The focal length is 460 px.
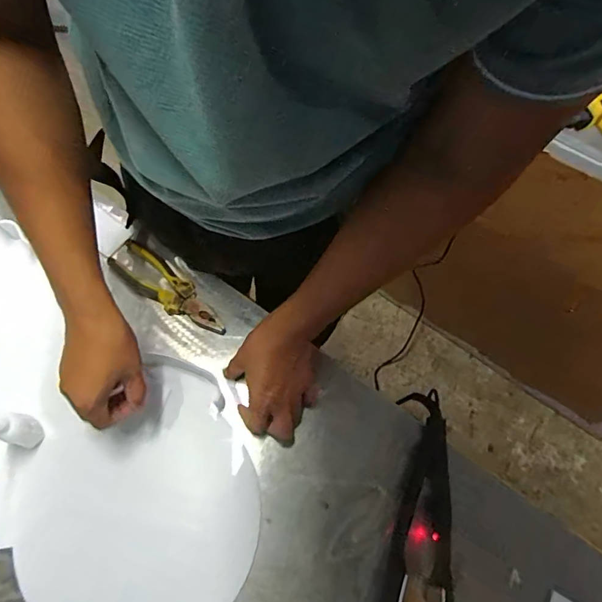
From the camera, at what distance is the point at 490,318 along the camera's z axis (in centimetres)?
156.5

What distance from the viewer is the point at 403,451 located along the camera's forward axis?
1.908ft

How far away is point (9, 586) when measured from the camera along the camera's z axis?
0.49 m

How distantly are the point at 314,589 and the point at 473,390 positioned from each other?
102.5 cm

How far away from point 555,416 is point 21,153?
1.50 meters

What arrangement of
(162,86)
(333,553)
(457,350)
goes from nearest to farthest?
(162,86) → (333,553) → (457,350)

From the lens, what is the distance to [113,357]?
0.42m

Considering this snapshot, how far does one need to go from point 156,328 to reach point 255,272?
0.773 feet

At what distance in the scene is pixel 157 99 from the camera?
0.28 metres

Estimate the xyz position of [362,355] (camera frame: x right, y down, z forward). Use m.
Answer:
(0.177, 0.162, 1.443)

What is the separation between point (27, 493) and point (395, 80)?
1.890 ft

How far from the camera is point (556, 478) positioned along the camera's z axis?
1.39 meters

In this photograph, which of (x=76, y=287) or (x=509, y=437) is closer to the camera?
(x=76, y=287)

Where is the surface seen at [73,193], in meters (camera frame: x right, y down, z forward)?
(-0.204, -0.096, 0.378)

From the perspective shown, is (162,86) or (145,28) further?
(162,86)

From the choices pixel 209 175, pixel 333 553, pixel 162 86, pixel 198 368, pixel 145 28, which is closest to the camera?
pixel 145 28

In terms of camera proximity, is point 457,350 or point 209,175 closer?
point 209,175

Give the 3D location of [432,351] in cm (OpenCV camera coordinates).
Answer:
(38.7, 14.5, 145.4)

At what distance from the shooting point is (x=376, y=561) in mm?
535

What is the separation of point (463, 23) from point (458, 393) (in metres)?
1.32

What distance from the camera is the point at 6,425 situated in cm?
47.9

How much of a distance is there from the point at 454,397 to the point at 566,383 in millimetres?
292

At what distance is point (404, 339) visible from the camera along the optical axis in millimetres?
1435
